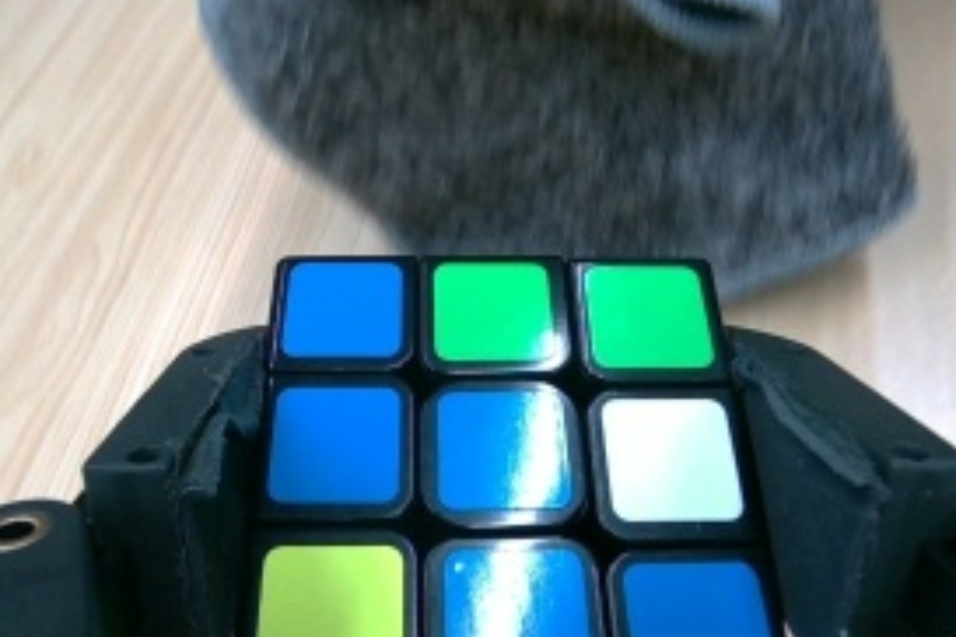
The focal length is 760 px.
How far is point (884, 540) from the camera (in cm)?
6.4
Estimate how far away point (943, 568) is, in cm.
6.4
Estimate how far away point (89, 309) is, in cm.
28.0
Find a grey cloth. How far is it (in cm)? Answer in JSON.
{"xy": [705, 145], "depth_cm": 21.3}
